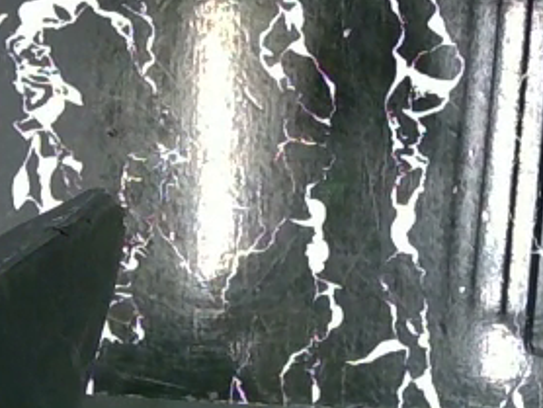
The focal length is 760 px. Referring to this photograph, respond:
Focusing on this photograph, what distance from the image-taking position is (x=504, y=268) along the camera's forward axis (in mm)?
285

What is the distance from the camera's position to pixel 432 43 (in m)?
0.267

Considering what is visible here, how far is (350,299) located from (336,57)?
0.093 m

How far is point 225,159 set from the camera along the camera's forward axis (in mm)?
289

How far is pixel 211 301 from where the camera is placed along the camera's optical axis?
304mm

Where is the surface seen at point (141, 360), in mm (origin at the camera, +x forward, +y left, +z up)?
(314, 50, -60)

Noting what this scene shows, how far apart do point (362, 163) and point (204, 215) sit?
0.063 metres

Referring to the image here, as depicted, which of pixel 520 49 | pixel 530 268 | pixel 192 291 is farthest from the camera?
pixel 192 291

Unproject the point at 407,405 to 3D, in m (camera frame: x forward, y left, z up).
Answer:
(0.304, -0.053, -0.078)

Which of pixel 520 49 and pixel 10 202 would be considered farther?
pixel 10 202

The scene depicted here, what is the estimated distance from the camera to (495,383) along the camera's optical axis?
0.975ft

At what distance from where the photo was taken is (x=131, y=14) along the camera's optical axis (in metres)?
0.279

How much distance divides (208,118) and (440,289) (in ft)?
0.358

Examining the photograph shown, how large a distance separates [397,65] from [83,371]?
0.173 metres

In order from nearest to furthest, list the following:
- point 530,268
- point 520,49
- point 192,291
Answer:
1. point 520,49
2. point 530,268
3. point 192,291

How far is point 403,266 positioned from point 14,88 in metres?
0.160

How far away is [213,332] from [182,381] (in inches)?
0.95

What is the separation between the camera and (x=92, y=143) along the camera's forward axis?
294 mm

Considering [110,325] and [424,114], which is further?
[110,325]

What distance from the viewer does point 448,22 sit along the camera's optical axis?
0.867ft

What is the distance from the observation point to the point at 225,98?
28.3cm

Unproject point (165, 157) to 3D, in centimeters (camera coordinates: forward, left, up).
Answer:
(29.2, 4.0, 1.8)
